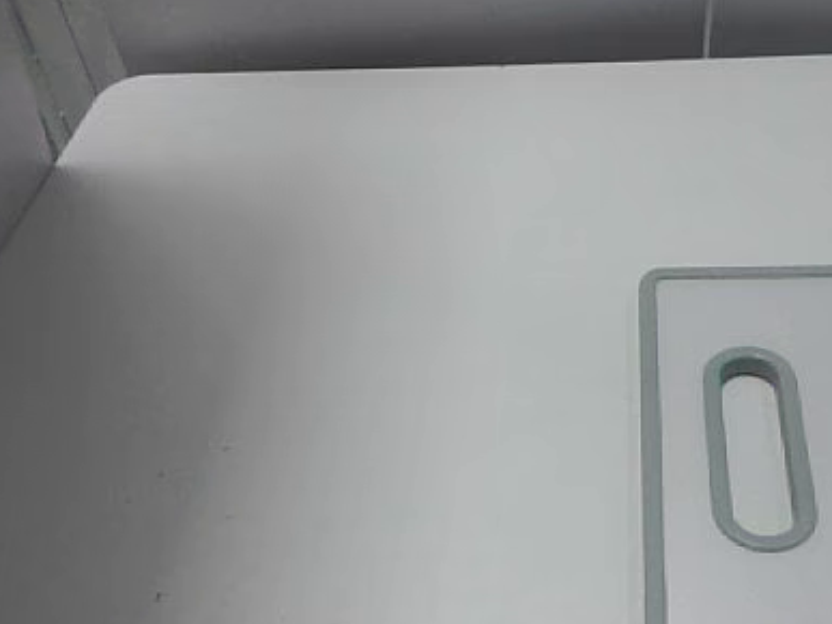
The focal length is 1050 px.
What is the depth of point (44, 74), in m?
0.679
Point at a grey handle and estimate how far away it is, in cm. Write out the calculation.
Location: (736, 362)
Opposite edges: (709, 457), (804, 443)
Apparent size = √((804 − 709)² + (457 − 443)²) = 96 px
Physical size ≈ 4.0 cm
Distance from the camera = focal length × physical size ÷ apparent size = 1050 × 4.0 ÷ 96 = 43.8 cm
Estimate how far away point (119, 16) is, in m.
0.699
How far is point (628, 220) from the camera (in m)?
0.561
